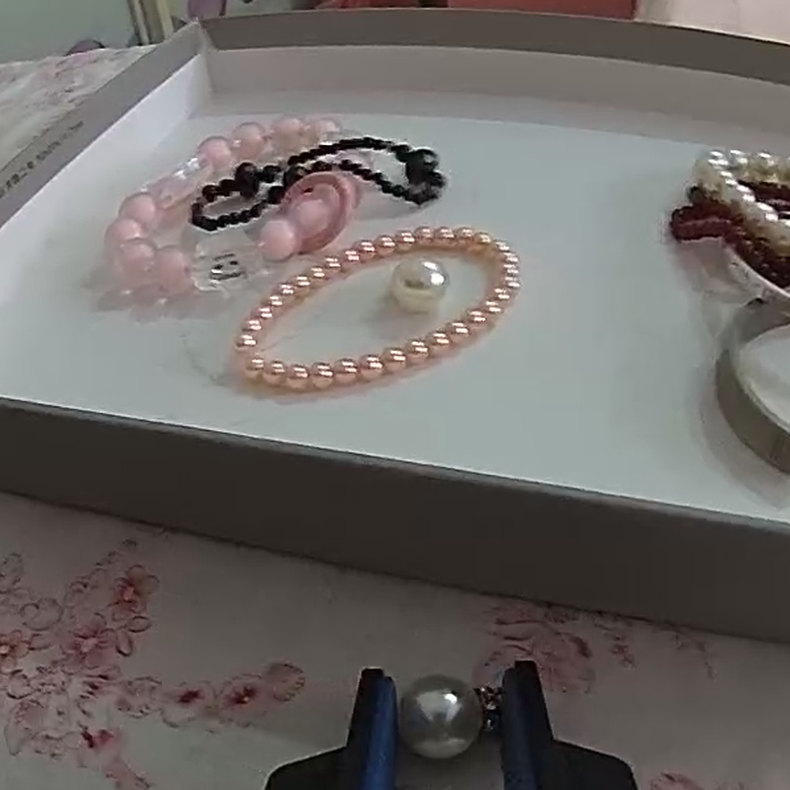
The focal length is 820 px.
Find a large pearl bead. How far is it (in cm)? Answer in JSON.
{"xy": [439, 712], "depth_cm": 11.8}
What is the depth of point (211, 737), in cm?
12.6
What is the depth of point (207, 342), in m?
0.188
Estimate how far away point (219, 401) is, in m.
0.175
